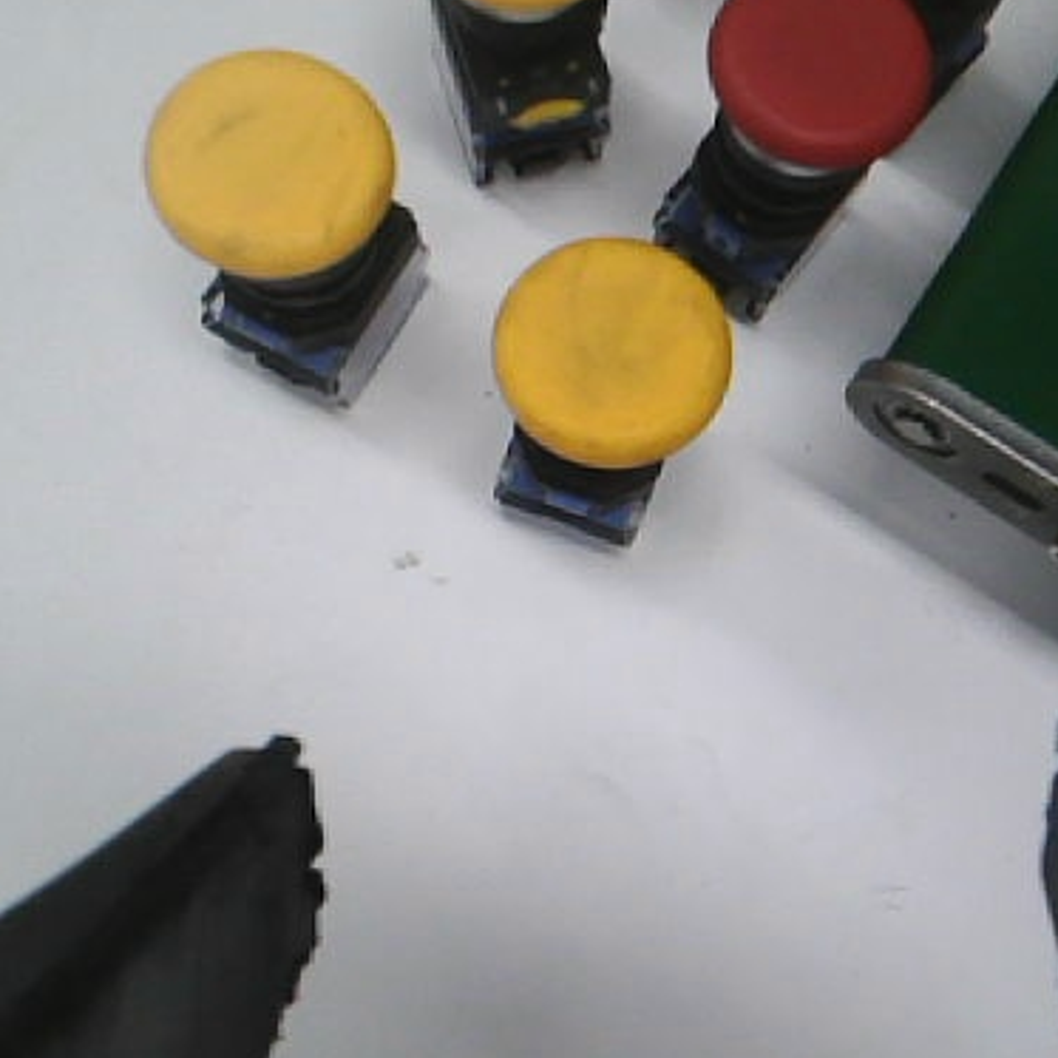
* **the yellow button @ (270,148) width across:** 3.8 cm.
* **the red button @ (821,49) range from camera:** 23.4 cm.
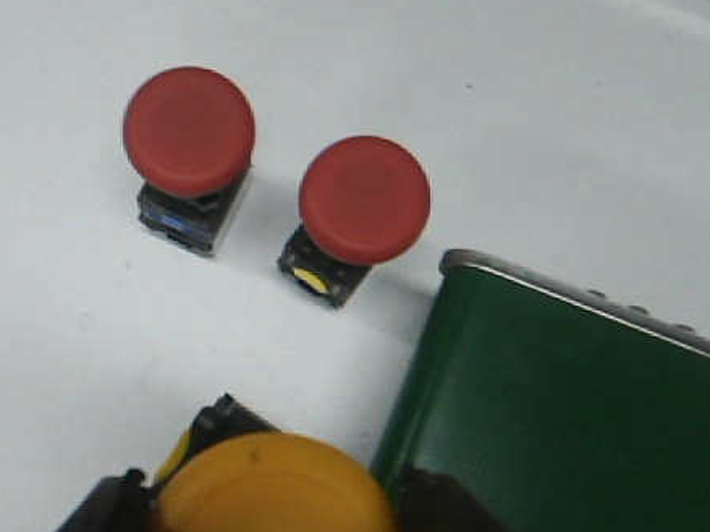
* **the red button @ (188,117) width across:** 3.7 cm.
* **the red button @ (188,117) range from camera:** 23.0 cm.
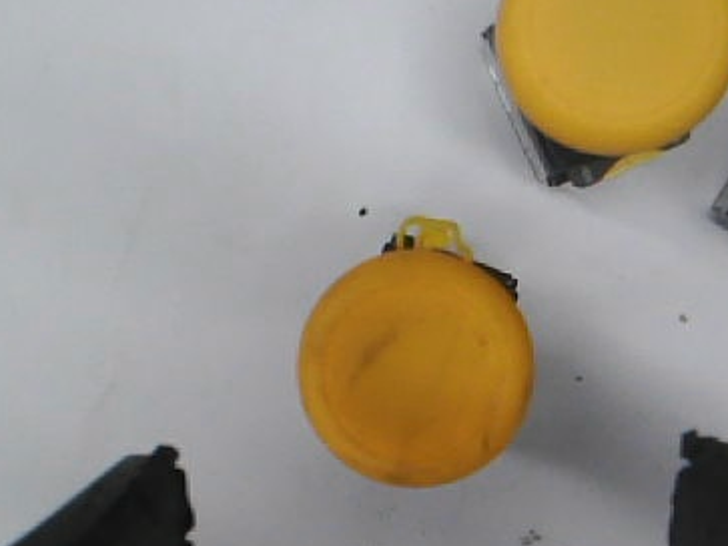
* **the orange-yellow button @ (418,342) width across:** 3.7 cm.
* **the orange-yellow button @ (418,342) range from camera:** 15.6 cm.
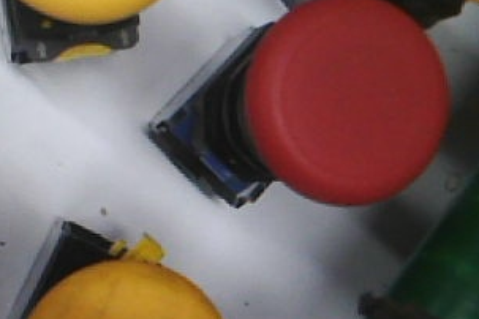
* **the red button range from camera:** 13.8 cm.
